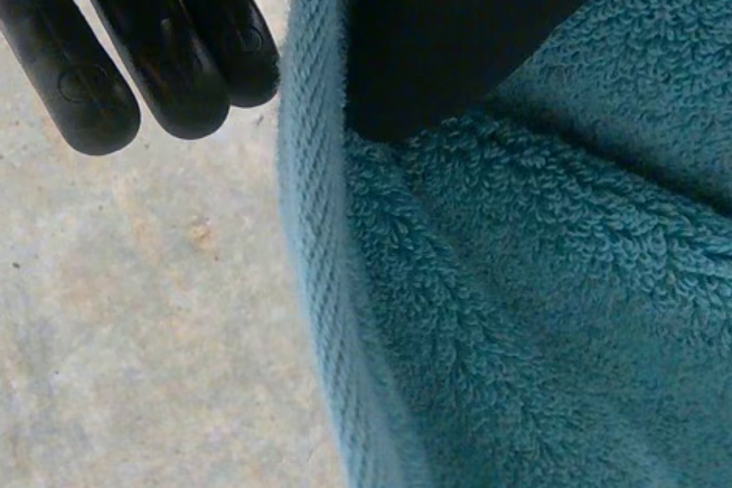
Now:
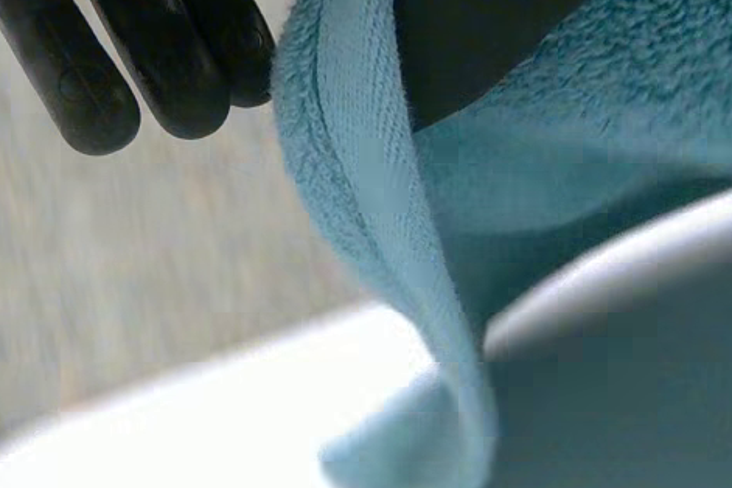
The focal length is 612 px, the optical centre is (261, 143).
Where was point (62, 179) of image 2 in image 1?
[128, 466]
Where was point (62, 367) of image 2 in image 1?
out of view
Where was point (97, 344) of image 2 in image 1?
out of view
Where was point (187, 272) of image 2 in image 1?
out of view
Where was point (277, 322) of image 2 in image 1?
out of view
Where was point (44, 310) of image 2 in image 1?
out of view
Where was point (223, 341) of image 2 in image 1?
out of view
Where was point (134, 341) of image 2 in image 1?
out of view
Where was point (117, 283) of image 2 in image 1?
out of view
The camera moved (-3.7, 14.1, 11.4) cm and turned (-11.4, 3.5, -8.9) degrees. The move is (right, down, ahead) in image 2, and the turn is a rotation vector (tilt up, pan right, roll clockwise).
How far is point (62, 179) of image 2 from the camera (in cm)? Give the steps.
Same point in image 1: (128, 466)
Lens distortion: small
Without the rotation = (128, 466) rotated by (11.4, -3.5, 8.9) degrees = (63, 303)
Disparity in y = 303 - 179 = 124 px
Pixels from centre = 303 - 143 = 160 px
Depth = (focal length · move down - pixels from centre · move ahead) / disparity = (612 · 14.1 - 160 · 11.4) / 124 = (8629.2 - 1824) / 124 = 6805.2 / 124 = 54.9 cm
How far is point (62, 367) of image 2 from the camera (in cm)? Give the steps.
Same point in image 1: out of view, so can't triangulate
Depth by eye ≈ 53.4 cm
